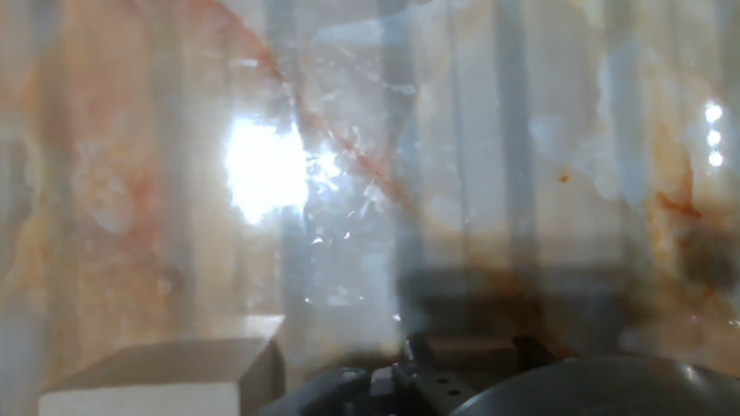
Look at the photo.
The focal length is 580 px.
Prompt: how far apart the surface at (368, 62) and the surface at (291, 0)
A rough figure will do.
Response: About 4 cm.

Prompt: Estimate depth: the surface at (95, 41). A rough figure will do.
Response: About 23 cm.

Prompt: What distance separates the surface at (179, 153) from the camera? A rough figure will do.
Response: About 23 cm.

